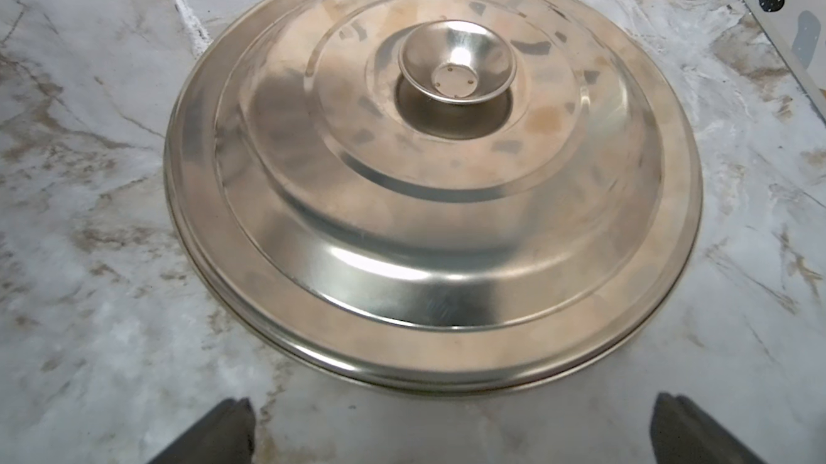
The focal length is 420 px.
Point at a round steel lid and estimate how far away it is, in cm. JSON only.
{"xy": [436, 176], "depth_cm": 18.4}
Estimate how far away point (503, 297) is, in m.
0.16
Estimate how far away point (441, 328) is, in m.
0.16
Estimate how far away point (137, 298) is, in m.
0.15
